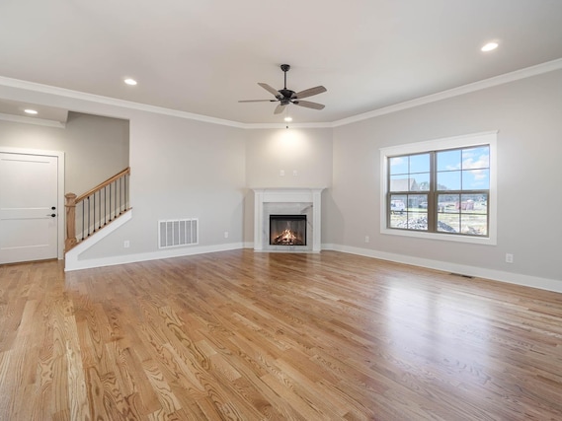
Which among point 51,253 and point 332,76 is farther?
point 51,253

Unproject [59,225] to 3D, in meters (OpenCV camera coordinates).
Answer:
(-4.33, 0.29, 5.58)

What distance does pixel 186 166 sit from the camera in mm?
5886

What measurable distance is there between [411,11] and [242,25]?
65.1 inches

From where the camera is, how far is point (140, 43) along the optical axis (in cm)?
321

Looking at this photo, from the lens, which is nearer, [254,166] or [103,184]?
[103,184]

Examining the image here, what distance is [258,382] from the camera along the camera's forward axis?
5.86 feet

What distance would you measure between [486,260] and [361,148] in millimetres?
3075

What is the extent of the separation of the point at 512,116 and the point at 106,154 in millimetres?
7232

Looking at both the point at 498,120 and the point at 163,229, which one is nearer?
the point at 498,120

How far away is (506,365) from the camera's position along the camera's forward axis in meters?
1.90

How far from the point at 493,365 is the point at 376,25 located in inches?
126

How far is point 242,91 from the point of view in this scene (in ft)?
14.8

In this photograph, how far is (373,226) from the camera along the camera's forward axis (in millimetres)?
5536

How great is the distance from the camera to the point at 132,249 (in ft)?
17.4

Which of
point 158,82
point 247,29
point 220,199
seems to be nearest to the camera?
point 247,29

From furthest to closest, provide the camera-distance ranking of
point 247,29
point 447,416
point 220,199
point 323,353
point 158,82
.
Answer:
point 220,199, point 158,82, point 247,29, point 323,353, point 447,416

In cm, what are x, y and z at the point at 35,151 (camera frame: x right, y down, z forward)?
(-457, -110, 531)

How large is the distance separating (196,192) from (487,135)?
541 centimetres

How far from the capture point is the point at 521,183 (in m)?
3.67

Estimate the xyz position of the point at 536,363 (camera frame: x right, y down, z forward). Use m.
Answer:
(1.88, 1.13, 1.92)

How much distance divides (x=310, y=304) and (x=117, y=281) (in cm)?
286

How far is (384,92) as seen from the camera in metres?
4.47
